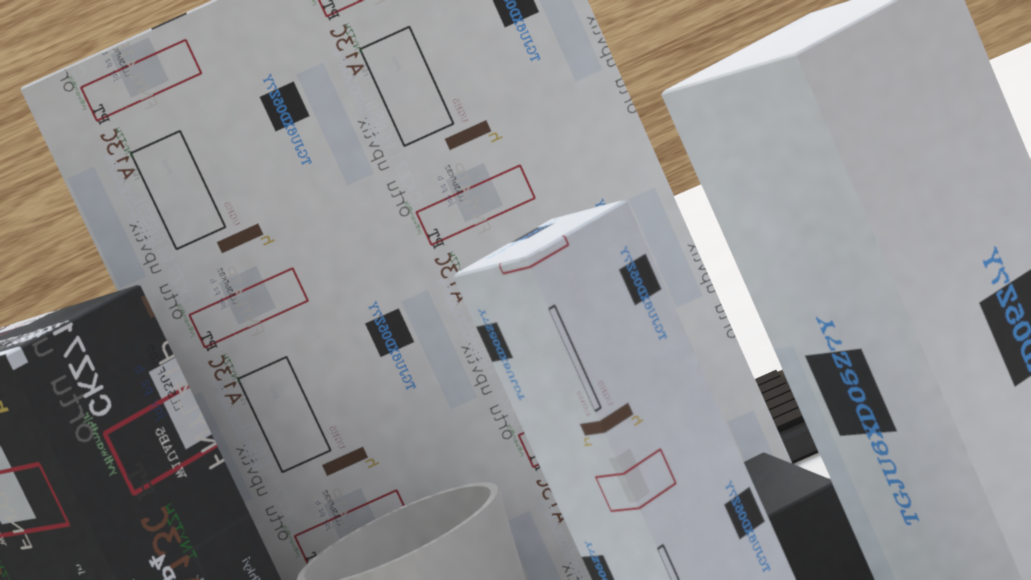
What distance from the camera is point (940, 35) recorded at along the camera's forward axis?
78.3 centimetres

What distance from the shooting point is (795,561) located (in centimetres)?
84.3

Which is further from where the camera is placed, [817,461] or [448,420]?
[817,461]

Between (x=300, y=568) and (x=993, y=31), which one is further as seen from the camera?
(x=993, y=31)

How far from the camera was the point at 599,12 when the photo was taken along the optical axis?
3709mm

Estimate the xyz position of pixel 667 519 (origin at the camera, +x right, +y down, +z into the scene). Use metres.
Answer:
(0.045, 0.068, 0.735)

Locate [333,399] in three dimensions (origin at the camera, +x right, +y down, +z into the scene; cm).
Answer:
(-7.0, 4.3, 96.9)

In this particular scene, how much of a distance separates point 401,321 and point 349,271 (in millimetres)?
28

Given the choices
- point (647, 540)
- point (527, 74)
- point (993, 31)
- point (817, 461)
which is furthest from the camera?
point (993, 31)

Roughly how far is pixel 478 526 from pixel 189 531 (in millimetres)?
105

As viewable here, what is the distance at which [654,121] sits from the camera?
3.735 m

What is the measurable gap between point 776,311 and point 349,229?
0.210 metres

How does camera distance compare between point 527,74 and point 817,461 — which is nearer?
point 527,74

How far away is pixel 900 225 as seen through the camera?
767mm

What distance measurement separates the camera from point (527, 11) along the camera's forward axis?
3.121ft

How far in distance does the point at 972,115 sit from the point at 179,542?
1.063 ft

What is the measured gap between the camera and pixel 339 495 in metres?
0.974

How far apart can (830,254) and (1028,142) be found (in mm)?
872

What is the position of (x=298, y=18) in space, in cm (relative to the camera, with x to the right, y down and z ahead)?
(-8.2, -10.3, 94.8)

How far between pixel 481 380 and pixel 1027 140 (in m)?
0.755

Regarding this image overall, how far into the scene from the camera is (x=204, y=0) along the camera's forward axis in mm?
3702

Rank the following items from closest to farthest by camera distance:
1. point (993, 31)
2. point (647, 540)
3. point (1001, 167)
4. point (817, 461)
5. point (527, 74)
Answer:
point (647, 540) < point (1001, 167) < point (527, 74) < point (817, 461) < point (993, 31)

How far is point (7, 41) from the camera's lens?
370.9cm
